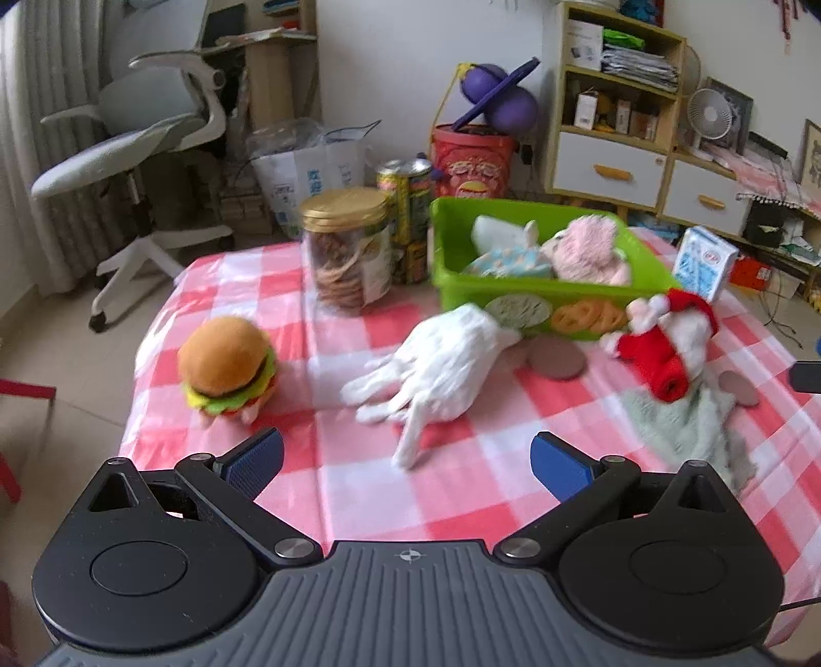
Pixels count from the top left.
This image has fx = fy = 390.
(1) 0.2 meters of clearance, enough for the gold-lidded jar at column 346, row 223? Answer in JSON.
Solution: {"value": true}
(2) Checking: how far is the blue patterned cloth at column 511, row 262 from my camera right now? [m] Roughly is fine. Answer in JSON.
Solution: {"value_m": 0.35}
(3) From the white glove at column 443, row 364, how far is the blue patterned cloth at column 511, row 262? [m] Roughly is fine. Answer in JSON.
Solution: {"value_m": 0.14}
